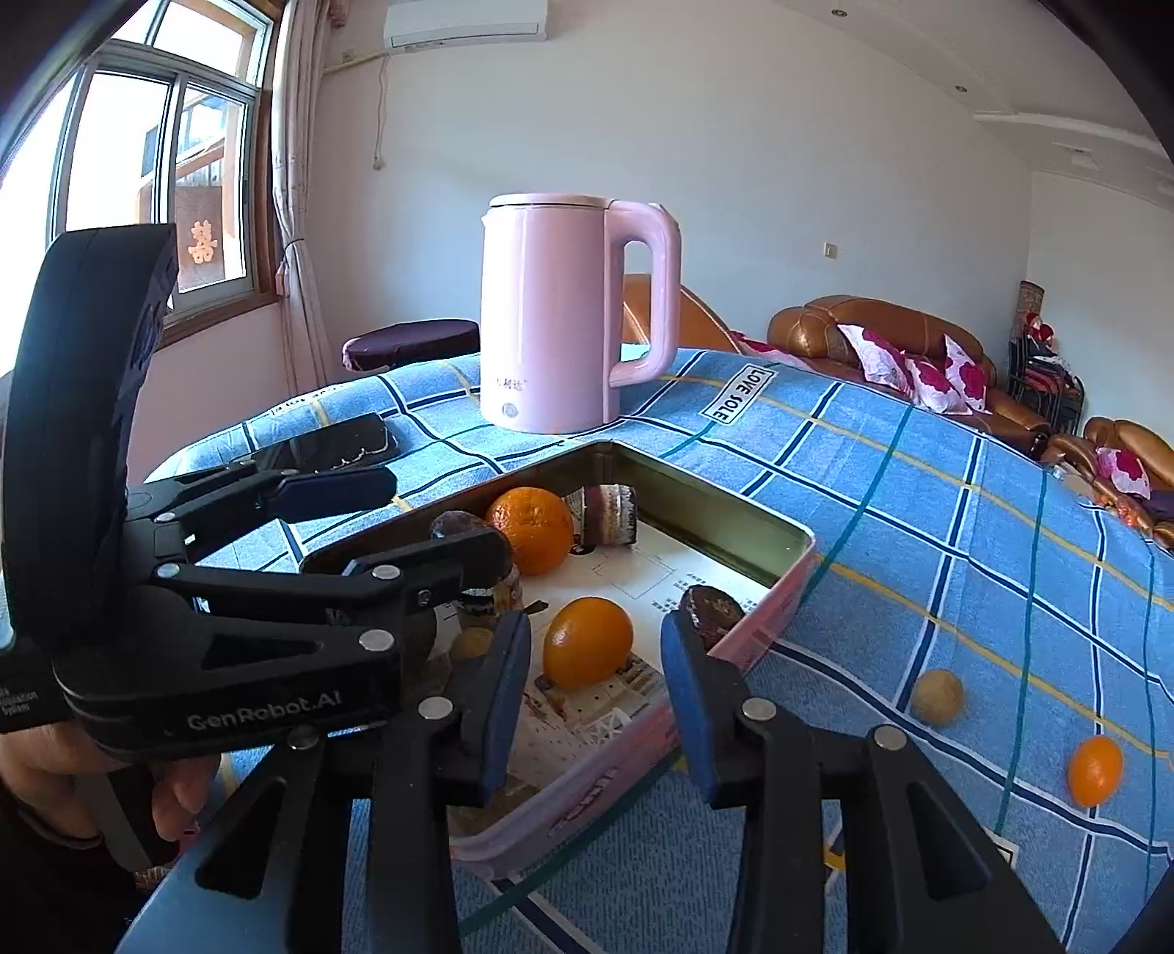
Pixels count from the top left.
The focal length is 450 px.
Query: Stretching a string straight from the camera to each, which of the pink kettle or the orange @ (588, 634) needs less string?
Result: the orange
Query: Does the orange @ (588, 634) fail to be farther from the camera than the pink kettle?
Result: yes
